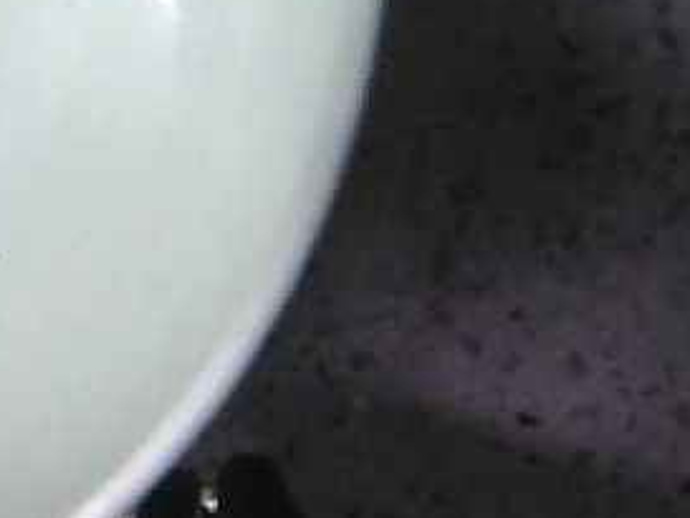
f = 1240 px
Depth reading at the point at (615, 122)? -> 6.0 inches.
If I'm looking through this camera, how far away is the point at (617, 132)? -> 6.0 inches.
Depth estimate for the point at (51, 175), please. -> 6.1 inches.
Estimate the real-world distance between the point at (615, 122) and the point at (120, 21). -> 2.4 inches.
From this vantage point, how far off is the point at (499, 314)? -> 6.0 inches.
depth from camera for the point at (683, 64) -> 6.0 inches.
distance the point at (499, 314) and the point at (683, 64) -> 1.4 inches.
i need the depth for the point at (120, 21) -> 6.1 inches.
